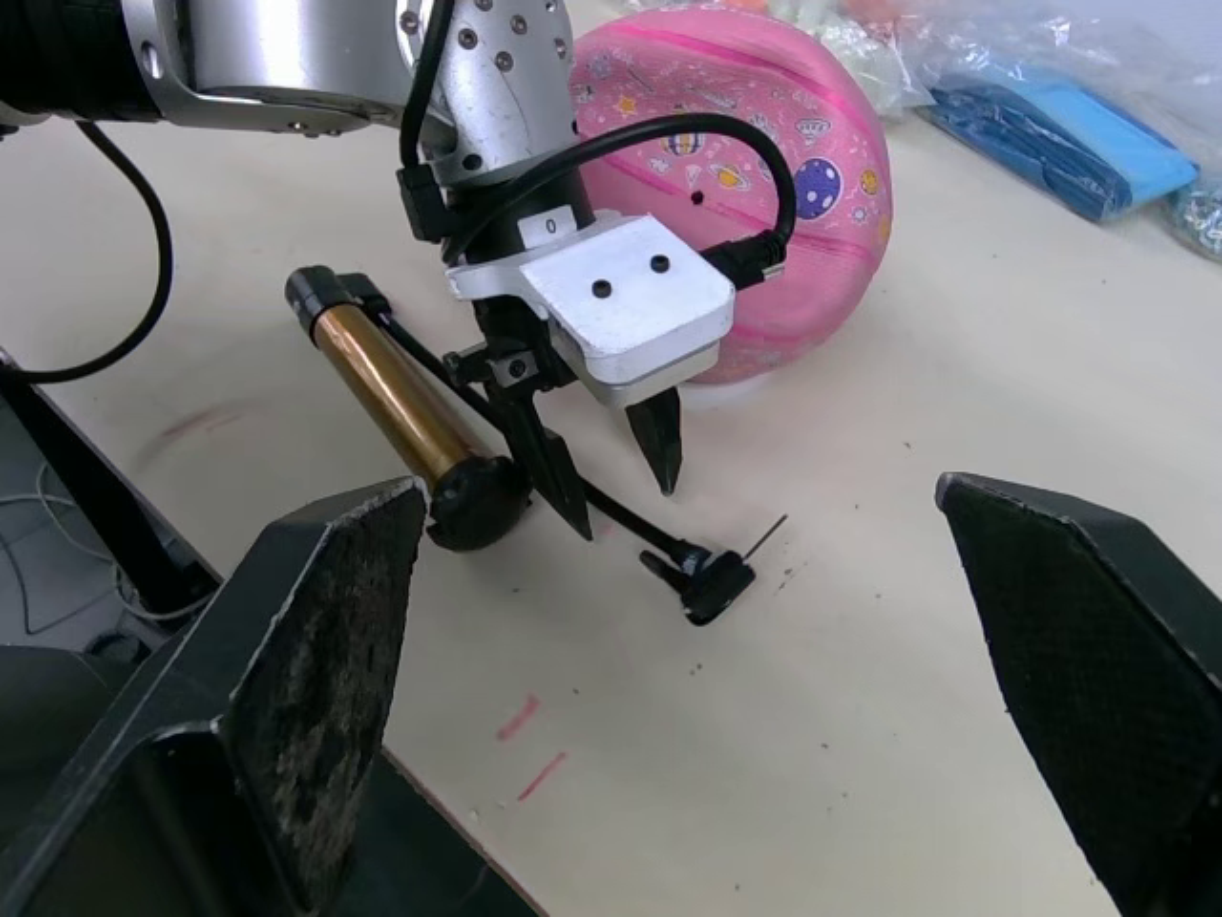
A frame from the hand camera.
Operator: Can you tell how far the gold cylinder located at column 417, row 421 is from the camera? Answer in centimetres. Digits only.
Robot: 31.5
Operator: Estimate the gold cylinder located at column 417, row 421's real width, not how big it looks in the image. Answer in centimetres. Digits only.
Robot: 2.8
